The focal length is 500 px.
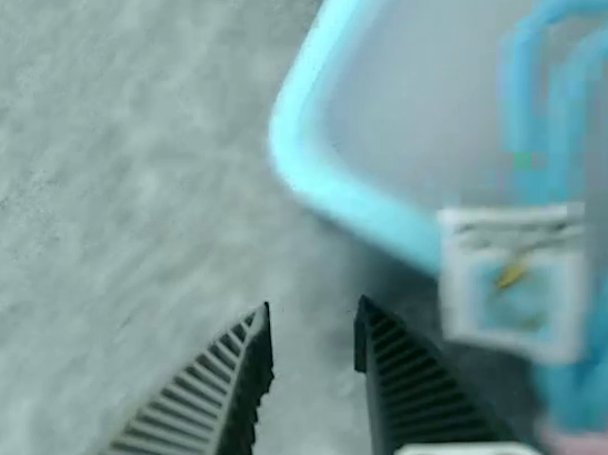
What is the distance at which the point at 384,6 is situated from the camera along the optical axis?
15.4 centimetres

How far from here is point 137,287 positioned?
0.183 m

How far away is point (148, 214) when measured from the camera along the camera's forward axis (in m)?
0.184

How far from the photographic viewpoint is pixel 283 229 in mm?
159

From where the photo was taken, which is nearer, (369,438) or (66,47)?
(369,438)

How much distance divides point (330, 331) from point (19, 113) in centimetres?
16.9

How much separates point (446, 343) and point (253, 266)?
0.211ft

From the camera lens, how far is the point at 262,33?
0.171 metres

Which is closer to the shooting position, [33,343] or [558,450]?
[558,450]

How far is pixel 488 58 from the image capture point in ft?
0.453

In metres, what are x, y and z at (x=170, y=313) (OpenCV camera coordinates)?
(-0.046, 0.030, 0.175)

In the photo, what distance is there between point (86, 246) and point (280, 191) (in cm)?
8.6

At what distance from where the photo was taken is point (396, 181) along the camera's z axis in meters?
0.144

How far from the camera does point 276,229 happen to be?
0.525 ft

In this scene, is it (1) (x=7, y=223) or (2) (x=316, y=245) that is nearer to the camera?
(2) (x=316, y=245)

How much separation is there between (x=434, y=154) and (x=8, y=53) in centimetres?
19.8

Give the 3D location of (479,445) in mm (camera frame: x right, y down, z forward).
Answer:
(26, 32, 73)
